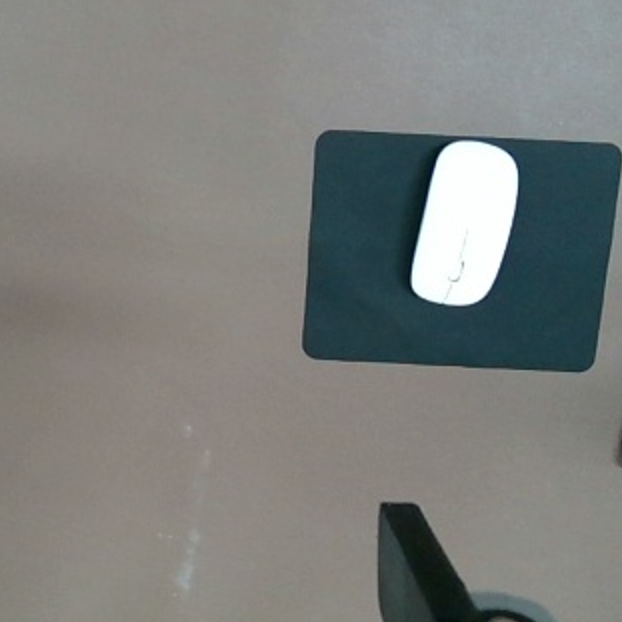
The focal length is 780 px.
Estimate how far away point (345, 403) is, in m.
0.562
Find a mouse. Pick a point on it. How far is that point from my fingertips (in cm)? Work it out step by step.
Where the fingertips would meet: at (153, 519), depth ≈ 16.4 cm
Mouse: at (467, 225), depth ≈ 51.8 cm
Forward = object depth - fingertip depth = 51.8 - 16.4 = 35.4 cm
Right of the fingertips ≈ 18.7 cm
Down from the fingertips ≈ -6.3 cm
Distance = √(forward² + right² + down²) = √(35.4² + 18.7² + (-6.3)²) = 40.5 cm
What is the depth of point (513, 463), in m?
0.566
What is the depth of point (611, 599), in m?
0.582
